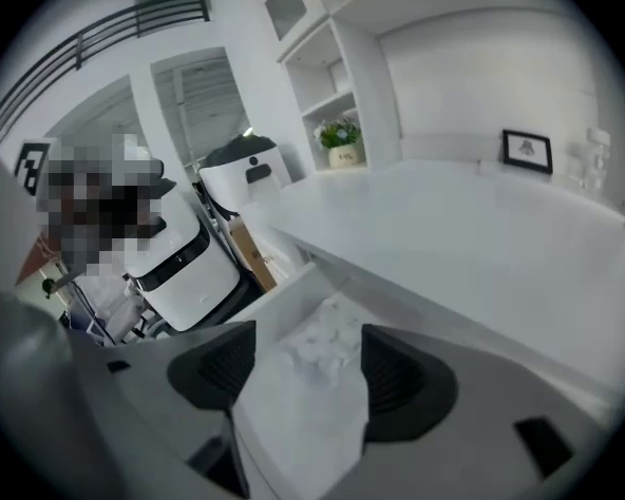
### Depth estimate for the spot at (326,178), please. Give it in centimeters. Just the number.
50.4

### Tell me the distance between the spot at (292,160) and the spot at (272,190). Give it in centimeters. Just the number.
37.3

### Where along the depth axis is the spot at (379,219), counting from the camera? Give it in centimeters. Just the number.
19.1

### In terms of distance from the camera, does the spot at (209,252) exceed the spot at (341,246)? (Y/N)
Y

### the depth at the spot at (386,170)? Give it in centimeters. Just the number.
41.1

### Find the depth of the spot at (272,190). Give it in centimeters. Just the number.
94.4

### Estimate the distance from the camera to the spot at (292,160). Give it in centimeters. Just the number.
111.9

### Work out how far the spot at (386,170) is from the spot at (341,246). Give it in centimeters. Just the number.
38.4

